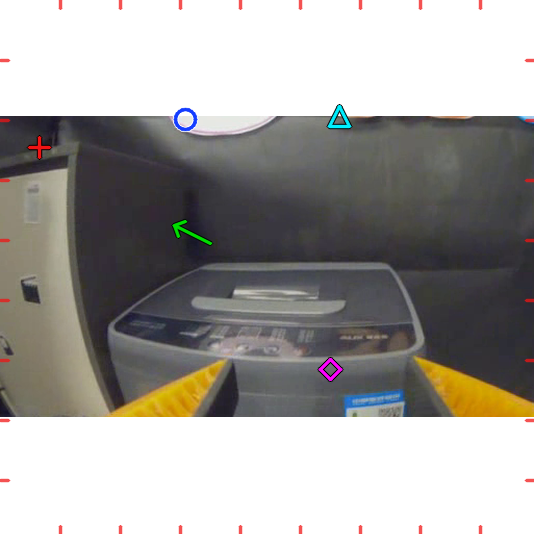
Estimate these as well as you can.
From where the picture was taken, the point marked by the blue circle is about 652 mm away.
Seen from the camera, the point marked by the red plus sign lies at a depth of 612 mm.
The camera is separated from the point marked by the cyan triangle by 617 mm.
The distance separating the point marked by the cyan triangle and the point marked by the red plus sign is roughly 686 mm.
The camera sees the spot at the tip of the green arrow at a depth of 610 mm.
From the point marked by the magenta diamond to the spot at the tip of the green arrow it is 418 mm.
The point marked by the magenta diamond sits 328 mm from the camera.
